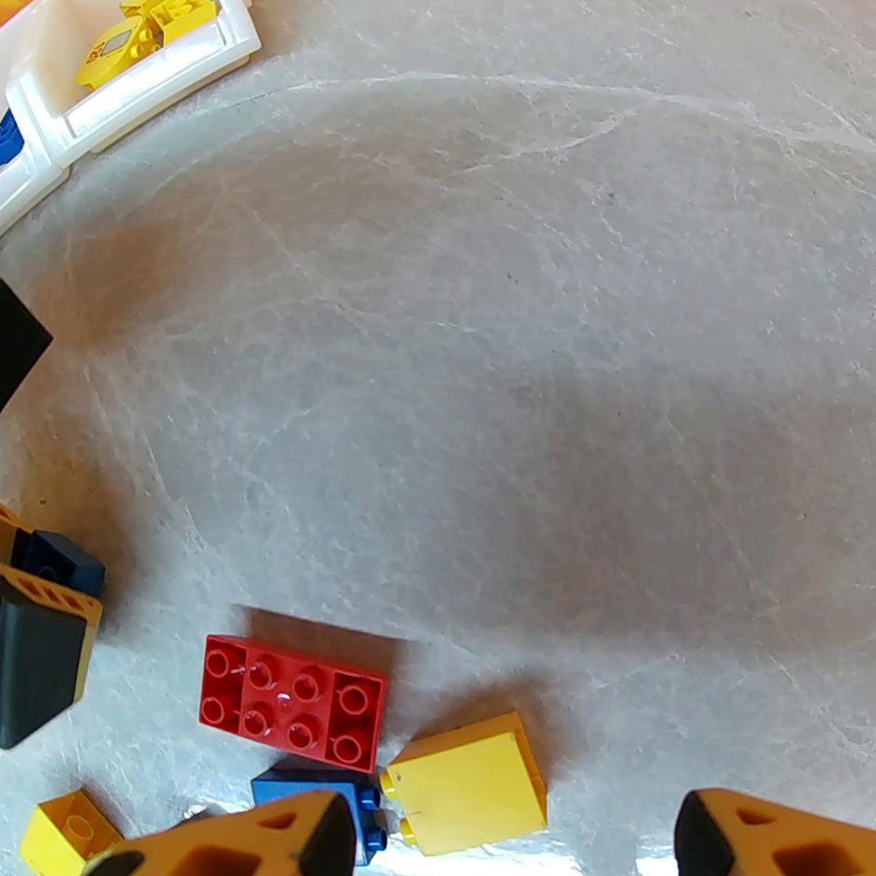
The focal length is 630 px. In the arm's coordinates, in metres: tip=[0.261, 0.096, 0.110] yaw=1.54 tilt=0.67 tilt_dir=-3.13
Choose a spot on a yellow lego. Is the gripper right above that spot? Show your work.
Yellow lego: pixel (467, 781)
Where the gripper would land: (517, 708)
Gap right in the image ≈ -0.013 m
Gap up in the image ≈ -0.018 m
Image right, in the arm's axes = (cos(yaw), sin(yaw)) = (cos(1.54), sin(1.54)) = (0.031, 1.000)
Image up, in the arm's axes = (-sin(yaw), cos(yaw)) = (-1.000, 0.031)
Move = gap right × image right + gap up × image up = -0.013 × (0.031, 1.000) + (-0.018) × (-1.000, 0.031) = (0.018, -0.014) m
Target = tip + move = (0.261, 0.096) + (0.018, -0.014) = (0.279, 0.082) m
Distance to move = √(0.018² + (-0.014)²) = 0.023 m
Lined up (within 0.02 m)? 0.023 ≥ 0.02, so no
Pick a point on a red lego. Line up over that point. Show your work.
Red lego: pixel (291, 702)
Where the gripper would land: (517, 708)
Gap right in the image ≈ -0.070 m
Gap up in the image ≈ 0.001 m
Image right, in the arm's axes = (cos(yaw), sin(yaw)) = (cos(1.54), sin(1.54)) = (0.031, 1.000)
Image up, in the arm's axes = (-sin(yaw), cos(yaw)) = (-1.000, 0.031)
Move = gap right × image right + gap up × image up = -0.070 × (0.031, 1.000) + 0.001 × (-1.000, 0.031) = (-0.003, -0.070) m
Target = tip + move = (0.261, 0.096) + (-0.003, -0.070) = (0.258, 0.026) m
Distance to move = √((-0.003)² + (-0.070)²) = 0.070 m
Lined up before moving (within 0.02 m)? 0.070 ≥ 0.02, so no
